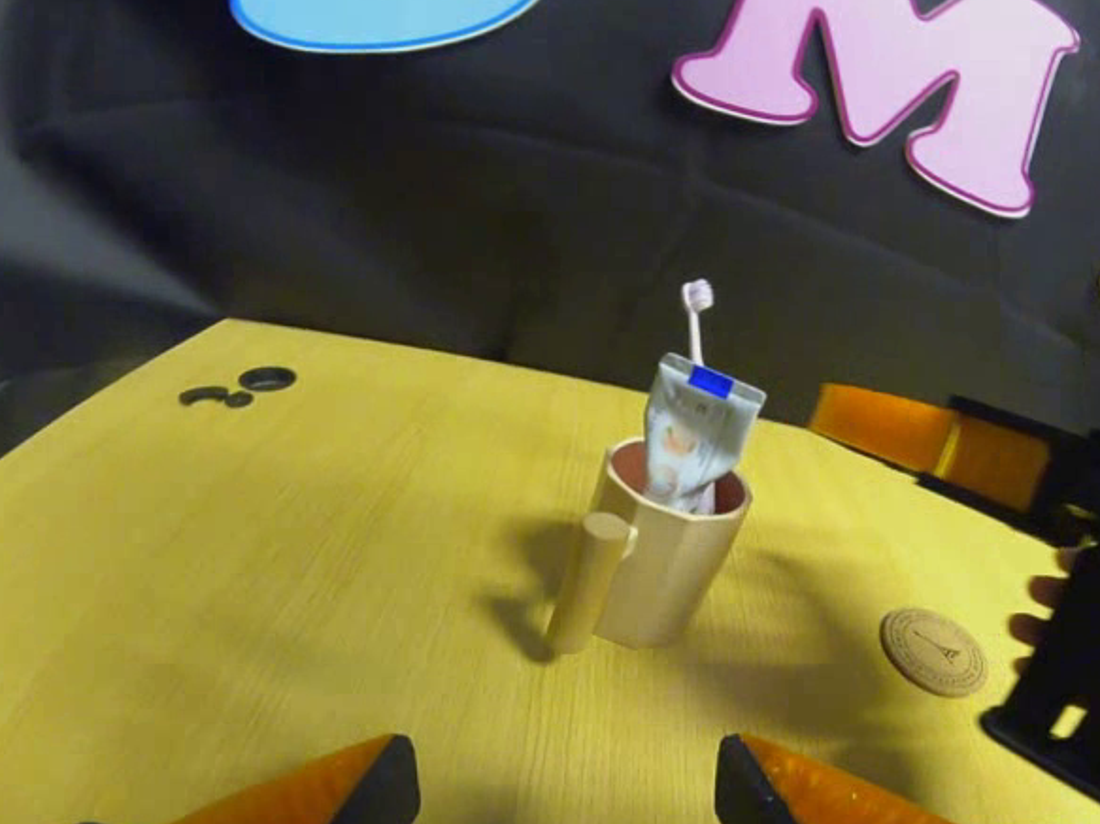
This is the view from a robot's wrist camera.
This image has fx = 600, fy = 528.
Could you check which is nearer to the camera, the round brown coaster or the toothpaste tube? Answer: The toothpaste tube.
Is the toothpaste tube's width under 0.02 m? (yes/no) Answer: No.
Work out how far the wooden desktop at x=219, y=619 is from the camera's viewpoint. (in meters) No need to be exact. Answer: 0.27 m.
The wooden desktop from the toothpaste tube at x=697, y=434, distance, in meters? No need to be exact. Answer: 0.26 m.
